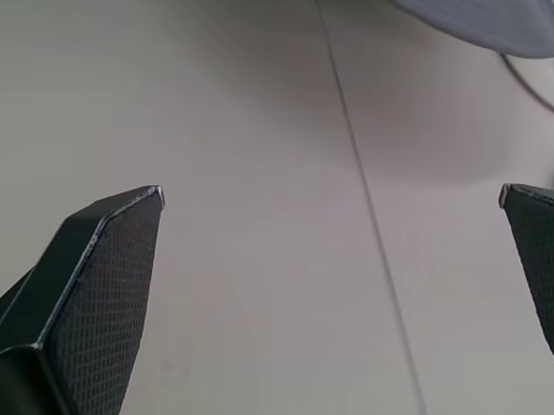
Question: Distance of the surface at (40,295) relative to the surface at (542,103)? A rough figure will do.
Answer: 61 cm

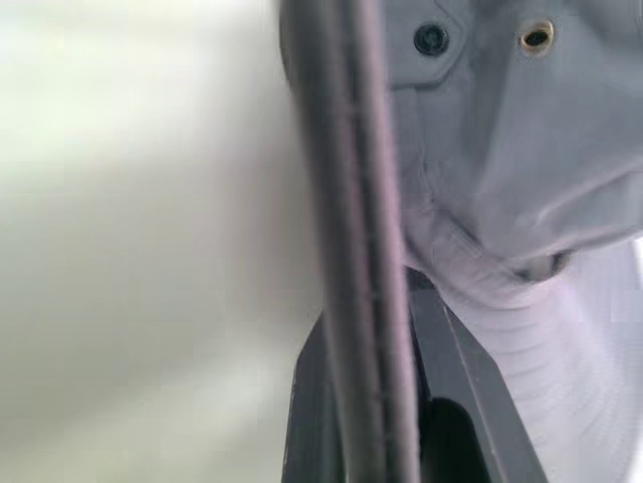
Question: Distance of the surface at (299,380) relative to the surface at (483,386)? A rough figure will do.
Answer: 3 cm

